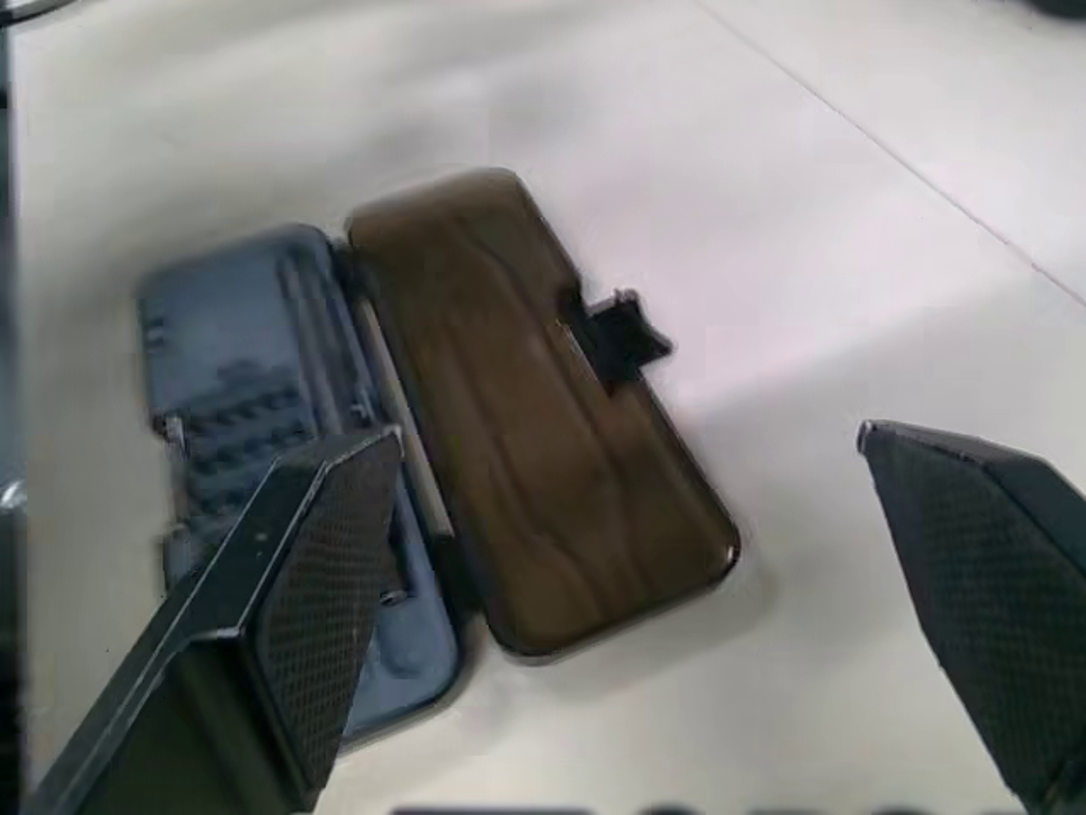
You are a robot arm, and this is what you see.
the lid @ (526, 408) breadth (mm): 95
